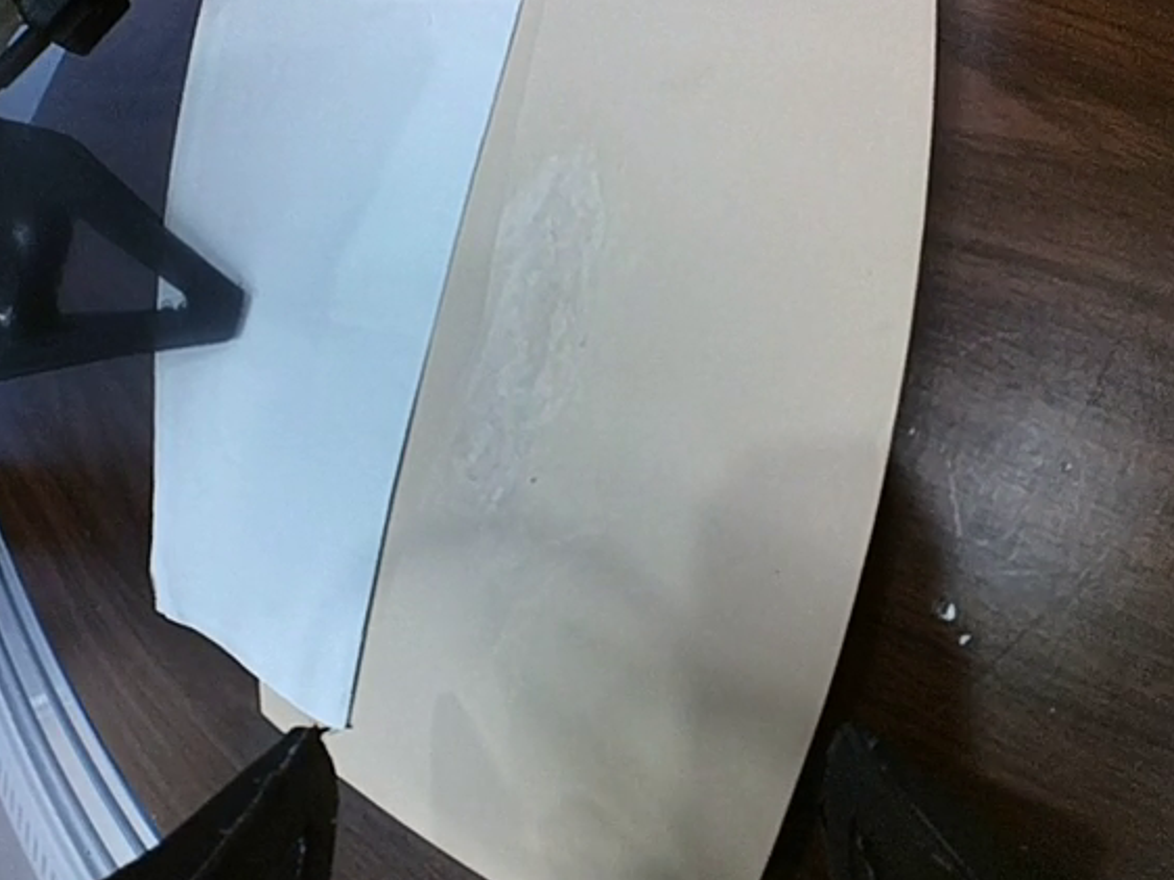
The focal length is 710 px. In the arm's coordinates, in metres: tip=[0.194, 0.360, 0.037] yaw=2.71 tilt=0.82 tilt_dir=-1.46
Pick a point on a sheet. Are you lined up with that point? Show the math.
Sheet: at (337, 103)
Going straight down, the gripper lands at: (651, 741)
Error right in the image ≈ -0.070 m
Error up in the image ≈ 0.148 m
Image right, in the arm's axes = (cos(yaw), sin(yaw)) = (cos(2.71), sin(2.71)) = (-0.908, 0.418)
Image up, in the arm's axes = (-sin(yaw), cos(yaw)) = (-0.418, -0.908)
Move = error right * image right + error up * image up = -0.070 * (-0.908, 0.418) + 0.148 * (-0.418, -0.908) = (0.002, -0.164) m
Target = tip + move = (0.194, 0.360) + (0.002, -0.164) = (0.196, 0.196) m
Distance to move = sqrt(0.002^2 + (-0.164)^2) = 0.164 m
Lined up (within 0.02 m)? 0.164 >= 0.02, so no
